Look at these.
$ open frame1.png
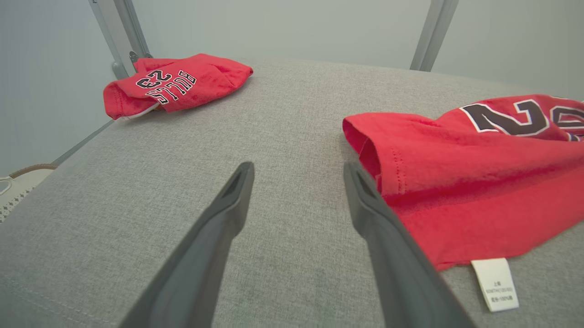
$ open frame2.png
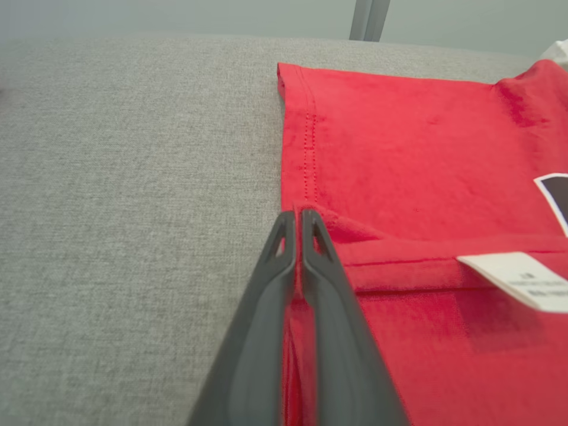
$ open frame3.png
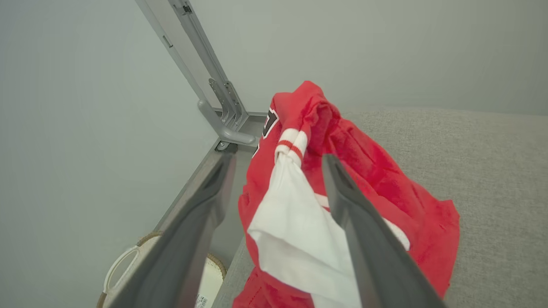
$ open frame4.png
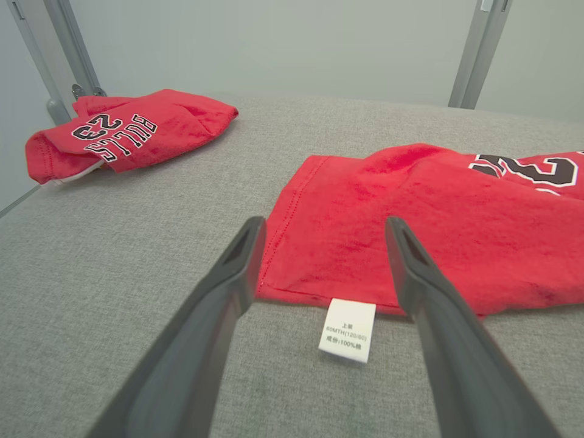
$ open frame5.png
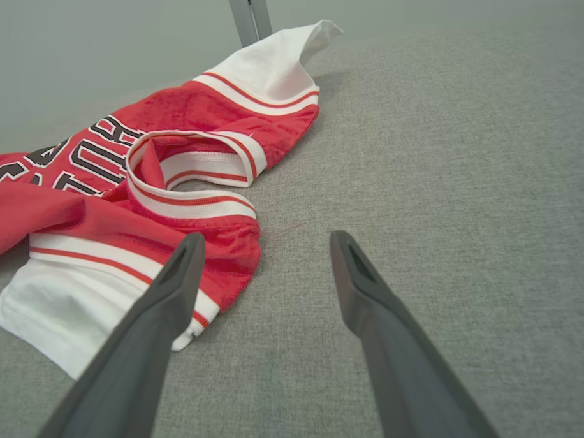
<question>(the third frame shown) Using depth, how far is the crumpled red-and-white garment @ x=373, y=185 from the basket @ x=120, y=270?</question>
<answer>about 66.6 cm</answer>
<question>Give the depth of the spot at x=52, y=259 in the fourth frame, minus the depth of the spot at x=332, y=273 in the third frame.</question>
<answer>9.9 cm</answer>
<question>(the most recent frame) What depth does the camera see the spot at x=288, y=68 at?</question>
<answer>about 24.5 cm</answer>
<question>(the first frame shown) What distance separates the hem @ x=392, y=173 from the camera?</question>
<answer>about 15.5 cm</answer>
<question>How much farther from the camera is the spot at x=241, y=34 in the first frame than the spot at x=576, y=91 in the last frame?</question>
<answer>52.1 cm</answer>
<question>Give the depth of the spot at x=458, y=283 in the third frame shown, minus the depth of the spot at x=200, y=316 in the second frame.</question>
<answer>6.1 cm</answer>
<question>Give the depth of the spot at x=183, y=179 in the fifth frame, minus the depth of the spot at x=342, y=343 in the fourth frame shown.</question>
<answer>6.8 cm</answer>
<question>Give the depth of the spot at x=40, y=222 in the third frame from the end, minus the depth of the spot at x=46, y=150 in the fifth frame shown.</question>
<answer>15.9 cm</answer>
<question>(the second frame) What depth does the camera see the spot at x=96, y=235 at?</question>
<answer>about 12.9 cm</answer>
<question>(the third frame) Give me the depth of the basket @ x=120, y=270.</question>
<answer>about 54.9 cm</answer>
